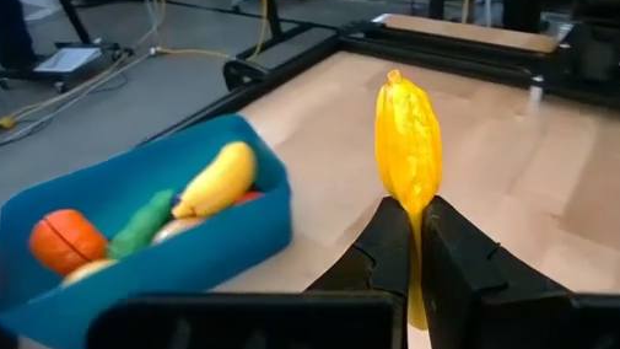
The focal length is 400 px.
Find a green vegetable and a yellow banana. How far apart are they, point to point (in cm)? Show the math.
Green vegetable: pixel (151, 215), depth ~ 31.6 cm
Yellow banana: pixel (222, 182), depth ~ 30.6 cm
Difference across the image ~ 6.7 cm
Depth difference = 31.6 - 30.6 = 1.0 cm
Distance = sqrt(difference across the image**2 + depth difference**2) = sqrt(6.7**2 + 1.0**2) = 6.8 cm
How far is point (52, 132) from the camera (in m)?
2.261
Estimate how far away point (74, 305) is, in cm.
23.2
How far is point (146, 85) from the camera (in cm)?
266.7
